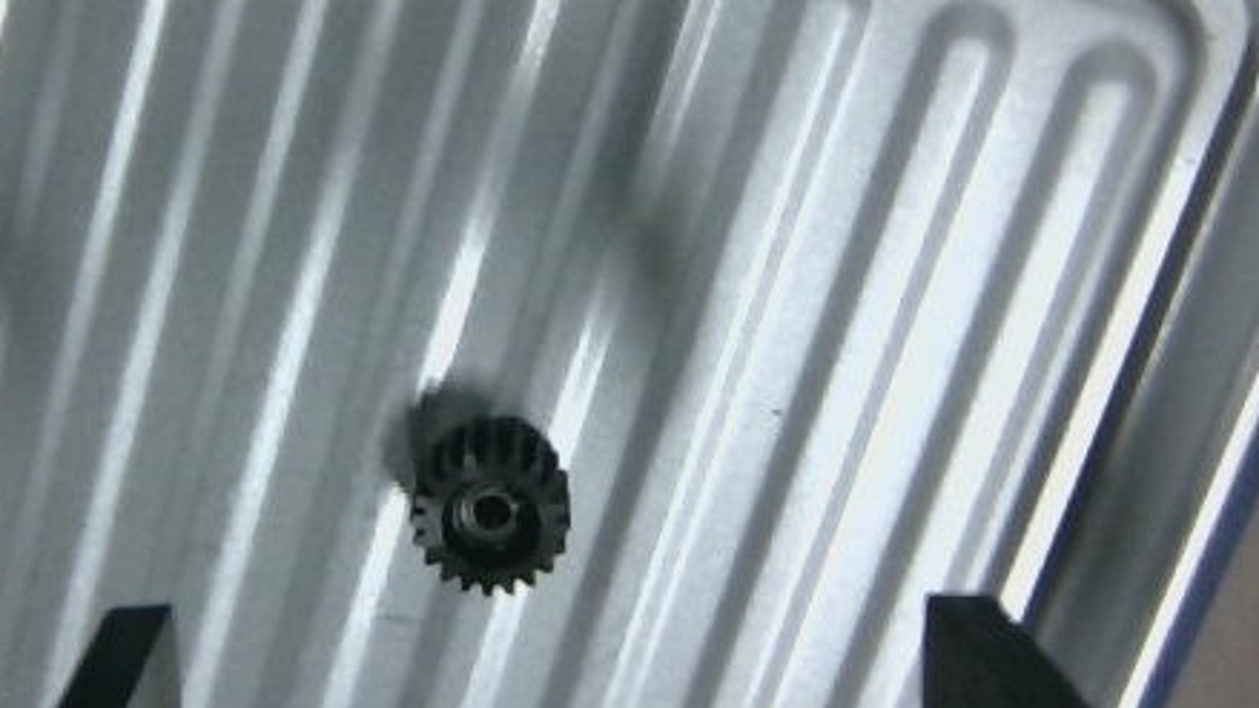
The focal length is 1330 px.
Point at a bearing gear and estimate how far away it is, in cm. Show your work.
Position in the image: (491, 517)
Opposite edges: (491, 419), (491, 589)
Apparent span = 589 - 419 = 170 px
Actual span ~ 2.2 cm
Distance = focal length * actual span / apparent span = 1330 * 2.2 / 170 = 17.2 cm
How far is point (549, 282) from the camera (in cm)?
18.6
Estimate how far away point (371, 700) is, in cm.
19.8
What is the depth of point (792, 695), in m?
0.197
